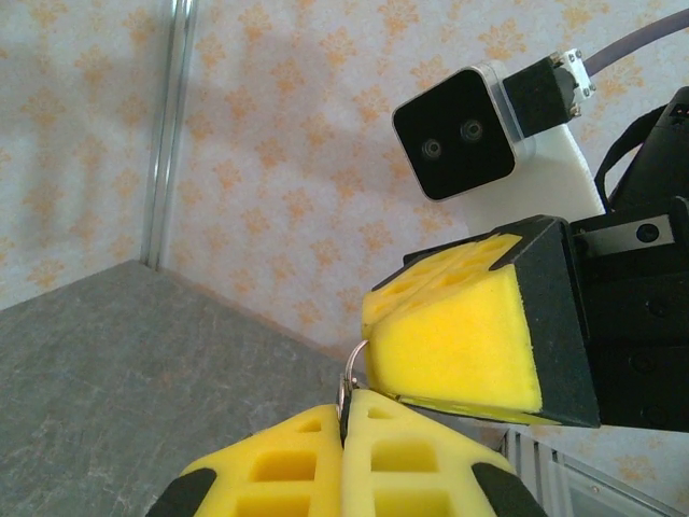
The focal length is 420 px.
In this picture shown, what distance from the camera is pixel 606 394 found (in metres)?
0.130

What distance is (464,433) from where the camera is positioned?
66.2 cm

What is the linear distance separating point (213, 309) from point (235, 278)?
81 mm

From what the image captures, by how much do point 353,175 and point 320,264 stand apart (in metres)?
0.166

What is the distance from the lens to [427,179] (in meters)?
0.174

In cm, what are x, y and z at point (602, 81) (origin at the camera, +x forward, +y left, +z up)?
(51.3, -32.2, 21.8)

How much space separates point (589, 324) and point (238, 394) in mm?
534

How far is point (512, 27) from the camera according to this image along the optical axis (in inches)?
20.82

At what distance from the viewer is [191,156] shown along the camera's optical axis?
0.757m

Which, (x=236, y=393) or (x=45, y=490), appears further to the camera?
(x=236, y=393)

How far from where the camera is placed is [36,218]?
0.599 metres

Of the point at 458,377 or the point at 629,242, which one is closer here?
the point at 458,377

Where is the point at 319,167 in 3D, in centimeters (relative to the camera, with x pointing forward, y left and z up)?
(67.8, 3.2, 14.7)

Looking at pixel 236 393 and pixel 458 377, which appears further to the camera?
pixel 236 393

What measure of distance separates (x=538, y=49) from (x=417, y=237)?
0.965ft

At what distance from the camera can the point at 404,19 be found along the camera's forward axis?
1.871 ft

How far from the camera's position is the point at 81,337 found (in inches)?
23.62
